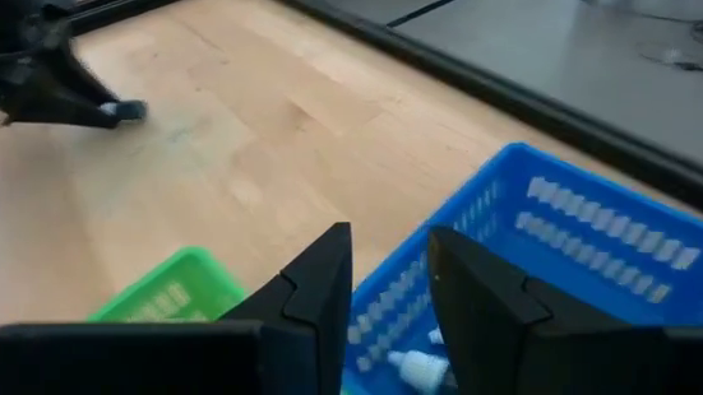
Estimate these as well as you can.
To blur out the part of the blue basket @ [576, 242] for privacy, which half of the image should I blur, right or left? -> right
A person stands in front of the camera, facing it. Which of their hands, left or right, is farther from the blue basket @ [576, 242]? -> right
